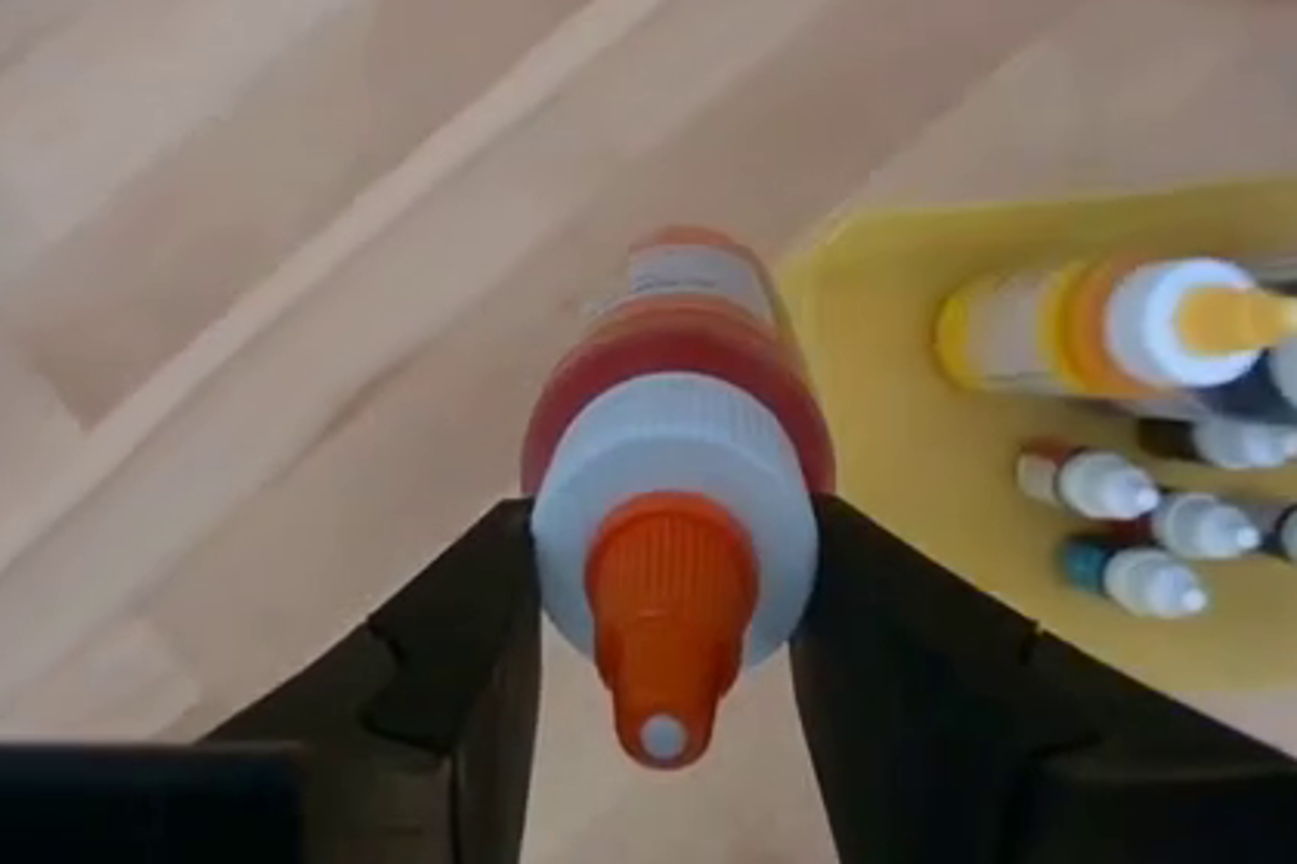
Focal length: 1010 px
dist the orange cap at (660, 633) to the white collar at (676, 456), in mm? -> roughly 19 millimeters
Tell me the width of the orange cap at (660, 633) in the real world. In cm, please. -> My estimate is 1.3 centimeters.
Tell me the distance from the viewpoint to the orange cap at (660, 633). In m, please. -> Maybe 0.084 meters.
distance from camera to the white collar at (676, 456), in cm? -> Approximately 9.7 centimeters.
